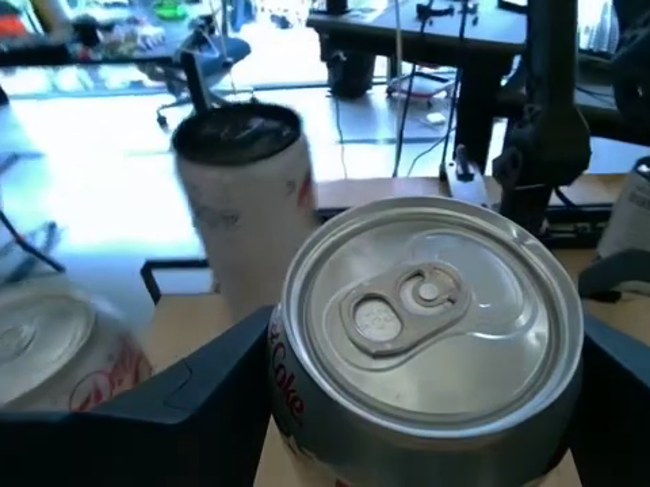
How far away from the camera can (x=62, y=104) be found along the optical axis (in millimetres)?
3273

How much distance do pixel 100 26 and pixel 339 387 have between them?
2.080 meters

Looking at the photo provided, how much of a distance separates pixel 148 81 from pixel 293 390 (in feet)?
12.087

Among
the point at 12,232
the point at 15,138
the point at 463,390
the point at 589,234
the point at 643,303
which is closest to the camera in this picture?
the point at 463,390

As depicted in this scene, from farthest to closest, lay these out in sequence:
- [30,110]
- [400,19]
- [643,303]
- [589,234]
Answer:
[30,110], [400,19], [589,234], [643,303]

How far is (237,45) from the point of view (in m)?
2.652

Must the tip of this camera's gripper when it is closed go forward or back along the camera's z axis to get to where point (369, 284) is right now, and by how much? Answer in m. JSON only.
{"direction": "back", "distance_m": 0.029}

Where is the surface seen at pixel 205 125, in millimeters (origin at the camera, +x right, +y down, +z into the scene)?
(-49, -49, 185)

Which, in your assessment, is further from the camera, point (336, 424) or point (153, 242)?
point (153, 242)

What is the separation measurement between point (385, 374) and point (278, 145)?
123mm

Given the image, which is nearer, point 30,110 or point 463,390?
point 463,390

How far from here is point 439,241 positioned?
0.087 m

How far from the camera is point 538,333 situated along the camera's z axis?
0.073m

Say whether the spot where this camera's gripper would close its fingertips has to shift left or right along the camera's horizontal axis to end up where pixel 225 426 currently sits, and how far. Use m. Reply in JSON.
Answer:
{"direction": "left", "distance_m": 0.033}

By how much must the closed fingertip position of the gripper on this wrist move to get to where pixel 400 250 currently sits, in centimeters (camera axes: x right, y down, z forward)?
(-0.3, -1.9, -2.2)

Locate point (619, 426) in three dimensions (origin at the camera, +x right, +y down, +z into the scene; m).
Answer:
(0.046, 0.029, 0.064)

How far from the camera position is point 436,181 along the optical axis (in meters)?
0.666

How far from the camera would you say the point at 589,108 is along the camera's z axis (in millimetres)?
719

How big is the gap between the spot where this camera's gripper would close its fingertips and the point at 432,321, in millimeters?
35

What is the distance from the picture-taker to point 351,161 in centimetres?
245.5

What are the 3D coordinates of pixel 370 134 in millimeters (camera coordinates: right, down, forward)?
(281, -666, 2679)

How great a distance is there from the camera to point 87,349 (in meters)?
0.154

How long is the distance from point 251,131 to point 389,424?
0.470 ft

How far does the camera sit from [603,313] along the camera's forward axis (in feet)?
1.512

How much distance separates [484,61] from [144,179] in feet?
6.877

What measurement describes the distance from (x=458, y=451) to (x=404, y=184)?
2.040 ft

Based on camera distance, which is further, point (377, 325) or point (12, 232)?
point (12, 232)
